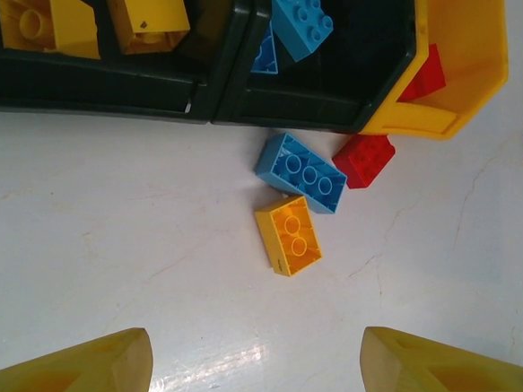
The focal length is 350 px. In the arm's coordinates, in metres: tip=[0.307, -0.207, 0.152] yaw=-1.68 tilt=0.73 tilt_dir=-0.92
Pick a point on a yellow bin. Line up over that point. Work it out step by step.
Yellow bin: pixel (467, 29)
Where the gripper would land: (132, 280)
Offset right in the image ≈ 0.264 m
Offset up in the image ≈ 0.194 m
Image right, in the arm's axes = (cos(yaw), sin(yaw)) = (cos(-1.68), sin(-1.68)) = (-0.109, -0.994)
Image up, in the arm's axes = (-sin(yaw), cos(yaw)) = (0.994, -0.109)
Move = offset right × image right + offset up × image up = 0.264 × (-0.109, -0.994) + 0.194 × (0.994, -0.109) = (0.164, -0.284) m
Target = tip + move = (0.307, -0.207) + (0.164, -0.284) = (0.471, -0.491) m
Distance to move = √(0.164² + (-0.284)²) = 0.328 m
Lined up before the move (within 0.02 m)? 0.328 ≥ 0.02, so no
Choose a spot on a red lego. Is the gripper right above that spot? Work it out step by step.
Red lego: pixel (363, 156)
Where the gripper would land: (132, 280)
Offset right in the image ≈ 0.174 m
Offset up in the image ≈ 0.083 m
Image right, in the arm's axes = (cos(yaw), sin(yaw)) = (cos(-1.68), sin(-1.68)) = (-0.109, -0.994)
Image up, in the arm's axes = (-sin(yaw), cos(yaw)) = (0.994, -0.109)
Move = offset right × image right + offset up × image up = 0.174 × (-0.109, -0.994) + 0.083 × (0.994, -0.109) = (0.064, -0.182) m
Target = tip + move = (0.307, -0.207) + (0.064, -0.182) = (0.371, -0.389) m
Distance to move = √(0.064² + (-0.182)²) = 0.193 m
Lined up (within 0.02 m)? 0.193 ≥ 0.02, so no
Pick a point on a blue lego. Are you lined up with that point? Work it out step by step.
Blue lego: pixel (288, 165)
Where the gripper would land: (132, 280)
Offset right in the image ≈ 0.104 m
Offset up in the image ≈ 0.073 m
Image right, in the arm's axes = (cos(yaw), sin(yaw)) = (cos(-1.68), sin(-1.68)) = (-0.109, -0.994)
Image up, in the arm's axes = (-sin(yaw), cos(yaw)) = (0.994, -0.109)
Move = offset right × image right + offset up × image up = 0.104 × (-0.109, -0.994) + 0.073 × (0.994, -0.109) = (0.061, -0.111) m
Target = tip + move = (0.307, -0.207) + (0.061, -0.111) = (0.368, -0.318) m
Distance to move = √(0.061² + (-0.111)²) = 0.127 m
Lined up (within 0.02 m)? 0.127 ≥ 0.02, so no
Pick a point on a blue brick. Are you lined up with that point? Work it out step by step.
Blue brick: pixel (265, 60)
Where the gripper would land: (132, 280)
Offset right in the image ≈ 0.077 m
Offset up in the image ≈ 0.136 m
Image right, in the arm's axes = (cos(yaw), sin(yaw)) = (cos(-1.68), sin(-1.68)) = (-0.109, -0.994)
Image up, in the arm's axes = (-sin(yaw), cos(yaw)) = (0.994, -0.109)
Move = offset right × image right + offset up × image up = 0.077 × (-0.109, -0.994) + 0.136 × (0.994, -0.109) = (0.127, -0.091) m
Target = tip + move = (0.307, -0.207) + (0.127, -0.091) = (0.434, -0.298) m
Distance to move = √(0.127² + (-0.091)²) = 0.156 m
Lined up (within 0.02 m)? 0.156 ≥ 0.02, so no
